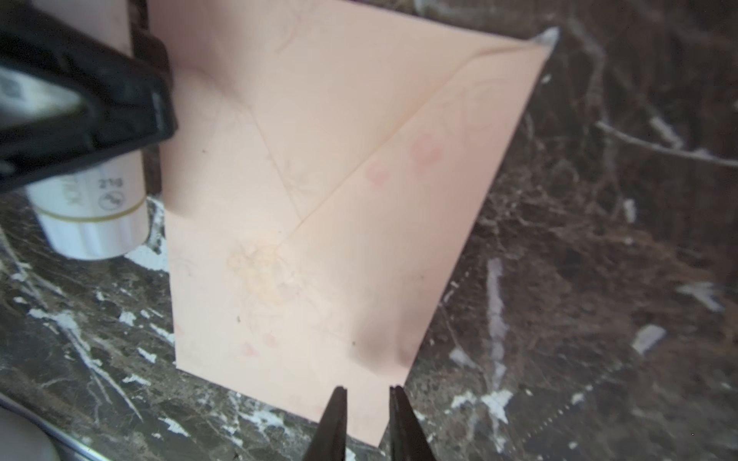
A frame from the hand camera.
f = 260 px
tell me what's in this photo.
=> a pale pink envelope lies on a dark, white-veined marbled surface, with a white cylindrical object and some dark gripper parts around the edges.
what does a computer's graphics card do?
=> it handles drawing images and video so they can be shown on the screen.
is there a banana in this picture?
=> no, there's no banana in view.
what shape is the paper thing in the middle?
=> it's roughly rectangular, though it looks skewed from this angle.
Checking: how far is the spot at <285, 300> from the point at <91, 223>?
=> About 64 mm, straight-line.
